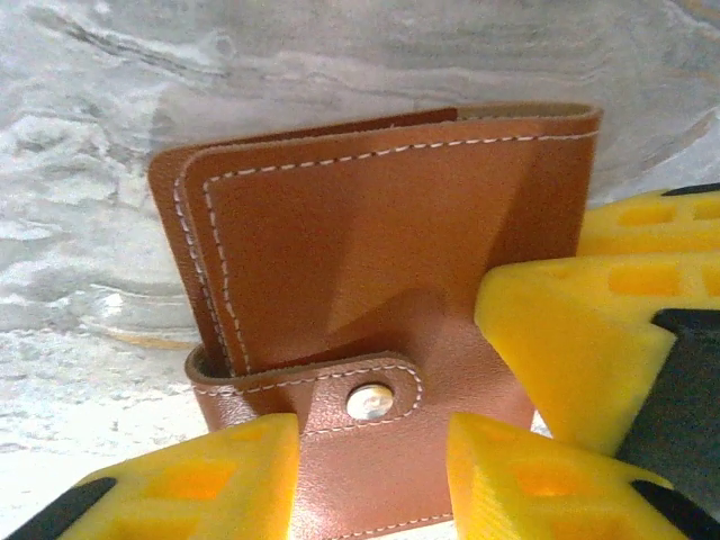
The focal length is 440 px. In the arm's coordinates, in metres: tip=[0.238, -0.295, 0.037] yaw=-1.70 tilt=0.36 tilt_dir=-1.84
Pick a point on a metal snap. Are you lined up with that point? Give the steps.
Metal snap: at (369, 399)
Spot straight below the gripper: (366, 426)
Error right in the image ≈ 0.000 m
Error up in the image ≈ 0.009 m
Image right, in the arm's axes = (cos(yaw), sin(yaw)) = (cos(-1.70), sin(-1.70)) = (-0.129, -0.992)
Image up, in the arm's axes = (-sin(yaw), cos(yaw)) = (0.992, -0.129)
Move = error right × image right + error up × image up = 0.000 × (-0.129, -0.992) + 0.009 × (0.992, -0.129) = (0.009, -0.001) m
New position = tip + move = (0.238, -0.295) + (0.009, -0.001) = (0.247, -0.296) m
Length of the move = √(0.009² + (-0.001)²) = 0.009 m
Lined up (within 0.02 m)? 0.009 < 0.02, so yes
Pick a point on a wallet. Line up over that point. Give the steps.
Wallet: at (383, 248)
Spot straight below the gripper: (366, 426)
Error right in the image ≈ 0.004 m
Error up in the image ≈ 0.042 m
Image right, in the arm's axes = (cos(yaw), sin(yaw)) = (cos(-1.70), sin(-1.70)) = (-0.129, -0.992)
Image up, in the arm's axes = (-sin(yaw), cos(yaw)) = (0.992, -0.129)
Move = error right × image right + error up × image up = 0.004 × (-0.129, -0.992) + 0.042 × (0.992, -0.129) = (0.041, -0.009) m
New position = tip + move = (0.238, -0.295) + (0.041, -0.009) = (0.279, -0.304) m
Length of the move = √(0.041² + (-0.009)²) = 0.042 m
Lined up already (within 0.02 m)? 0.042 ≥ 0.02, so no
